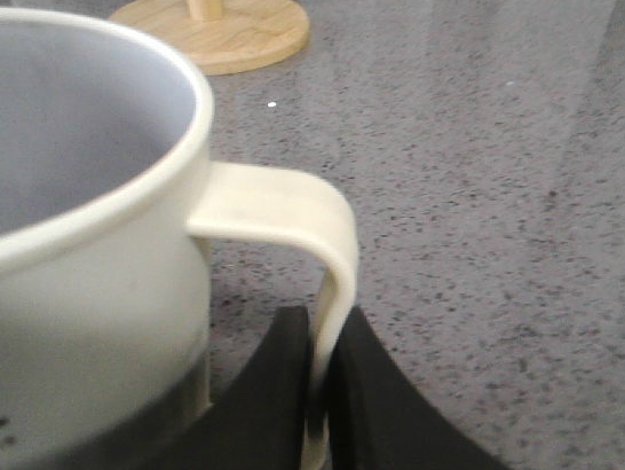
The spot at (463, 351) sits 17.2 centimetres from the camera.
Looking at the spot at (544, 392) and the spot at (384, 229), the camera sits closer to the spot at (544, 392).
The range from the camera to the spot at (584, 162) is 25.1 centimetres.
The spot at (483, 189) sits 23.5 centimetres from the camera.
